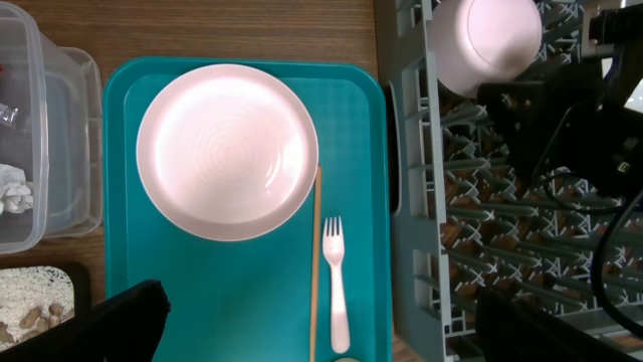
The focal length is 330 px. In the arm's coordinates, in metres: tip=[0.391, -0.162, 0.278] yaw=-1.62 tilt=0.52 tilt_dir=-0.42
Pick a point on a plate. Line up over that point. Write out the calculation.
Plate: at (228, 149)
Where the gripper would land: (271, 219)
Offset right in the picture ~ -0.047 m
Offset up in the picture ~ 0.077 m
Picture right, in the arm's axes = (cos(yaw), sin(yaw)) = (cos(-1.62), sin(-1.62)) = (-0.049, -0.999)
Picture up, in the arm's axes = (-sin(yaw), cos(yaw)) = (0.999, -0.049)
Move = offset right * picture right + offset up * picture up = -0.047 * (-0.049, -0.999) + 0.077 * (0.999, -0.049) = (0.079, 0.043) m
New position = tip + move = (0.391, -0.162) + (0.079, 0.043) = (0.470, -0.119) m
Distance to move = sqrt(0.079**2 + 0.043**2) = 0.090 m
Lined up before moving (within 0.02 m)? 0.090 >= 0.02, so no
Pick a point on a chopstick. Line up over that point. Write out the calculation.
Chopstick: at (317, 177)
Where the gripper would land: (271, 219)
Offset right in the picture ~ 0.053 m
Offset up in the picture ~ 0.048 m
Picture right, in the arm's axes = (cos(yaw), sin(yaw)) = (cos(-1.62), sin(-1.62)) = (-0.049, -0.999)
Picture up, in the arm's axes = (-sin(yaw), cos(yaw)) = (0.999, -0.049)
Move = offset right * picture right + offset up * picture up = 0.053 * (-0.049, -0.999) + 0.048 * (0.999, -0.049) = (0.045, -0.055) m
New position = tip + move = (0.391, -0.162) + (0.045, -0.055) = (0.436, -0.217) m
Distance to move = sqrt(0.045**2 + (-0.055)**2) = 0.071 m
Lined up before moving (within 0.02 m)? 0.071 >= 0.02, so no
